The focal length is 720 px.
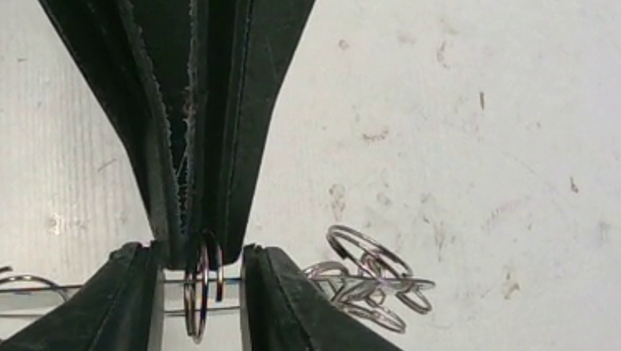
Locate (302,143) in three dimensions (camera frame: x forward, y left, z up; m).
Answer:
(0.429, 0.006, 0.019)

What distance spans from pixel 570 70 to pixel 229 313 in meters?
0.324

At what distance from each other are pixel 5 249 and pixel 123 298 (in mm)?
259

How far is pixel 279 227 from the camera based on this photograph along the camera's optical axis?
410mm

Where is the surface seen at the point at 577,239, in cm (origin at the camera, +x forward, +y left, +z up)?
(52.1, -18.1, -4.4)

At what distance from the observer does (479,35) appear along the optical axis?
1.695 ft

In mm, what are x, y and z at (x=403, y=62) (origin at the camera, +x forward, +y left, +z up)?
(479, -58, 74)

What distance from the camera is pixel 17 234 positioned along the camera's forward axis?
338mm

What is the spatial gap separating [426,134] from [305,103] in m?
0.088

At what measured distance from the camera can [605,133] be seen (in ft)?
1.829

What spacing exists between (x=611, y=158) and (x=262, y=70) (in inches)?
19.06

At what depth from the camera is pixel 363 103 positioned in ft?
1.497

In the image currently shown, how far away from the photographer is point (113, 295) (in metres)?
0.106

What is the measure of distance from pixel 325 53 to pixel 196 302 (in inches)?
12.36

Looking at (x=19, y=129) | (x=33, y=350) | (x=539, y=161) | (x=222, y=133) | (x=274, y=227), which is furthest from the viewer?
(x=539, y=161)

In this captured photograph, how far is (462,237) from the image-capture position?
473 mm

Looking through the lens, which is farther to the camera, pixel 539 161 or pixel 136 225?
pixel 539 161

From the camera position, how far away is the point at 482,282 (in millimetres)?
473

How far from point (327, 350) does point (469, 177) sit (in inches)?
16.10

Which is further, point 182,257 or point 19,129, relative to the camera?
point 19,129

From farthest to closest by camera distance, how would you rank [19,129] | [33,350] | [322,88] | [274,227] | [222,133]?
[322,88], [274,227], [19,129], [222,133], [33,350]

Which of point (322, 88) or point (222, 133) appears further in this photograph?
point (322, 88)

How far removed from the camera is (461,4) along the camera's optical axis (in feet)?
1.688
